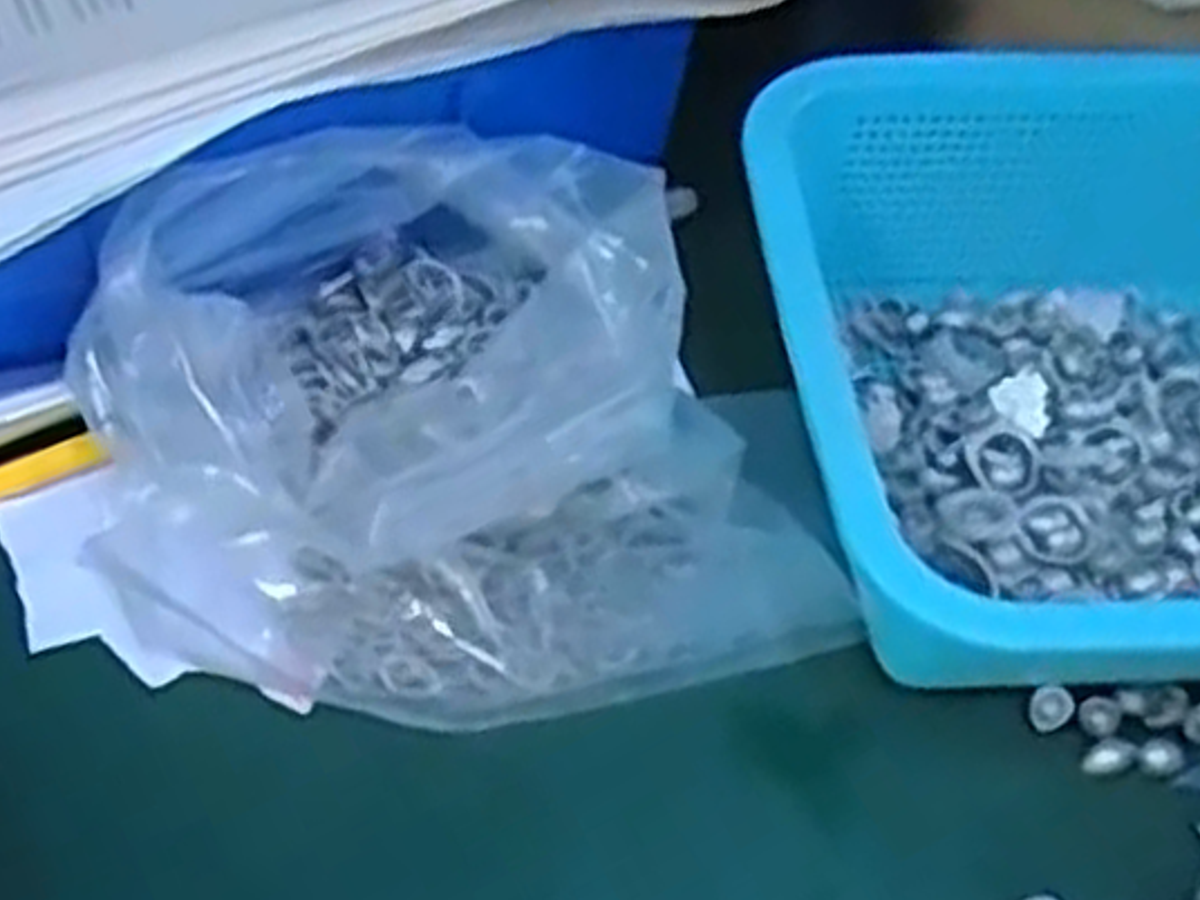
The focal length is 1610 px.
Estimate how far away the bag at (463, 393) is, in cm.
42.0
